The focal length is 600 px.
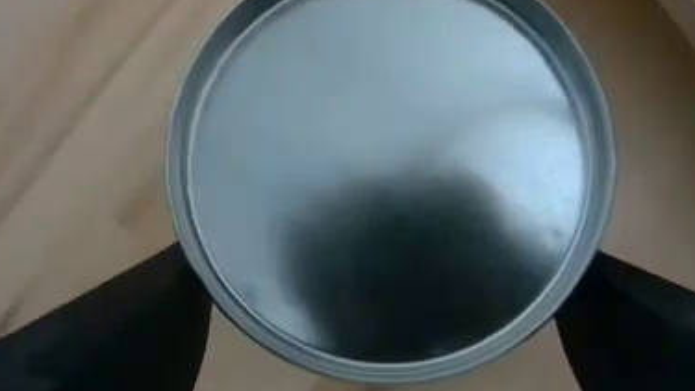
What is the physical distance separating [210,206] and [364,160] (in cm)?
2.4

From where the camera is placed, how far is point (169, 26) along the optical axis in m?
0.194

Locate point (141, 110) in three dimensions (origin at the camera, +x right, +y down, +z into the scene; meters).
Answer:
(-0.067, -0.028, 0.192)

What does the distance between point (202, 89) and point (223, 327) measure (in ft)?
0.359

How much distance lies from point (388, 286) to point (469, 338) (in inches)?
0.54

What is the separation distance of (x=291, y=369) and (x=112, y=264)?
65 millimetres

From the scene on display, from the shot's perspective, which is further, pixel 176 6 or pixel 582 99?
pixel 176 6

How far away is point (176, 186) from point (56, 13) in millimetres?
140

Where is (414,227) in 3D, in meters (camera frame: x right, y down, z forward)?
(0.010, 0.005, 0.090)

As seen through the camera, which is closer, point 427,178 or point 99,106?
point 427,178

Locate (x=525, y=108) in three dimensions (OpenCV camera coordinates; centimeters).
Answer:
(2.7, -1.3, 9.1)

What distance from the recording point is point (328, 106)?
0.302ft

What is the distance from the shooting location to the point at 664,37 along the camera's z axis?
0.613ft

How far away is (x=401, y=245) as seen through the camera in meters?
0.089

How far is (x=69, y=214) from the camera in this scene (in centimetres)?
19.0

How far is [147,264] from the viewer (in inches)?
3.58

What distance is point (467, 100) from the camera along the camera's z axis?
9.1 centimetres

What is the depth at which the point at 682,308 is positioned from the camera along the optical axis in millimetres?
79

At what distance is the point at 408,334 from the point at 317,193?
0.024 meters

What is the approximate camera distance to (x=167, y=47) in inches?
7.63
